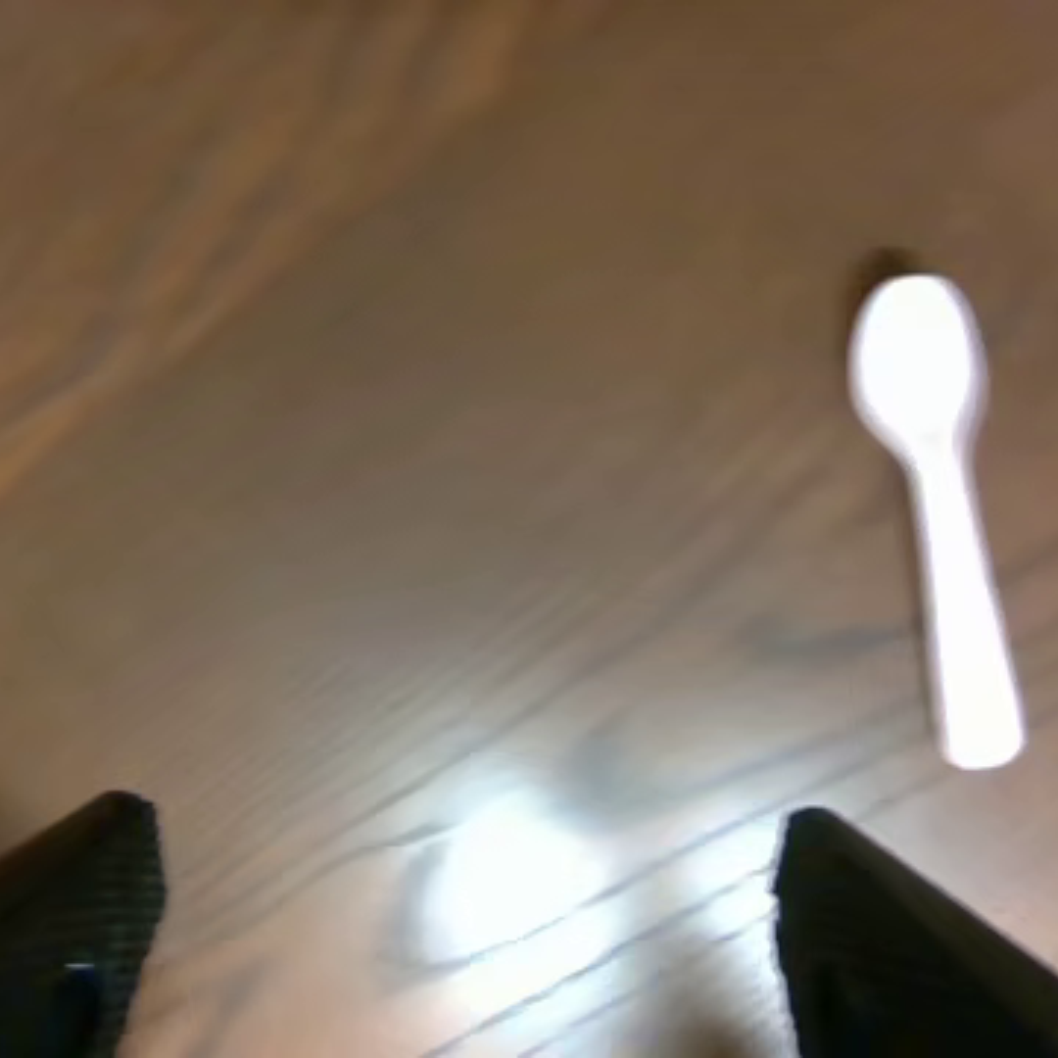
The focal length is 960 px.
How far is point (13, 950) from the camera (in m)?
0.07
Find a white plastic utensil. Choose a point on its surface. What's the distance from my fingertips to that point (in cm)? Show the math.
Where the fingertips would meet: at (459, 875), depth ≈ 9.5 cm
White plastic utensil: at (918, 362), depth ≈ 28.7 cm
Forward = object depth - fingertip depth = 28.7 - 9.5 = 19.2 cm
Right of the fingertips ≈ 13.8 cm
Down from the fingertips ≈ -8.4 cm
Distance = √(forward² + right² + down²) = √(19.2² + 13.8² + (-8.4)²) = 25.1 cm
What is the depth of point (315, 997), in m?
0.34
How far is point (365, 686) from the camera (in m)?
0.32
